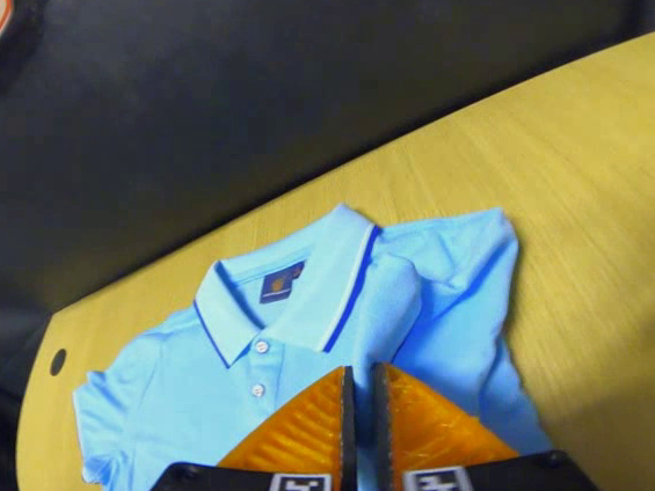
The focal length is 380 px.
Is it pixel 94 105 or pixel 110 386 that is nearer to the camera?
pixel 94 105

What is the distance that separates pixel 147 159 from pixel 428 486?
0.329 meters

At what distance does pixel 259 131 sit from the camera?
0.294 metres

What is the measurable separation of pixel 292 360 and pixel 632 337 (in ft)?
0.588

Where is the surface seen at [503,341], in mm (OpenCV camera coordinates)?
(80, 53, 155)

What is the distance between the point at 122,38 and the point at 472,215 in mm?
294

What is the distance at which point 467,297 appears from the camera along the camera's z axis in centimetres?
17.1

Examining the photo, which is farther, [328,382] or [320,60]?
[320,60]

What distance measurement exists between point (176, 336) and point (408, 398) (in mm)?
220

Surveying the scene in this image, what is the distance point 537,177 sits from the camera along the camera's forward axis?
0.668ft

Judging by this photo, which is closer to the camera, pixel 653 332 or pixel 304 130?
pixel 653 332

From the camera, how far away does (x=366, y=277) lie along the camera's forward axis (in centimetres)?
22.7

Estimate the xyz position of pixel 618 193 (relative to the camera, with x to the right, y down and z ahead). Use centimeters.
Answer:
(16.4, -2.9, 16.2)

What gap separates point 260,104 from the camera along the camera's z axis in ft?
0.901

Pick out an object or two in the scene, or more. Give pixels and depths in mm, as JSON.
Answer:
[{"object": "shirt", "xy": [417, 305], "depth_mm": 172}]

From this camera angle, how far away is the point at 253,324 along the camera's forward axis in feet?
0.787

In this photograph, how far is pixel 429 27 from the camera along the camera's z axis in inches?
9.34

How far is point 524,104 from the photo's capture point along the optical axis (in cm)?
25.3
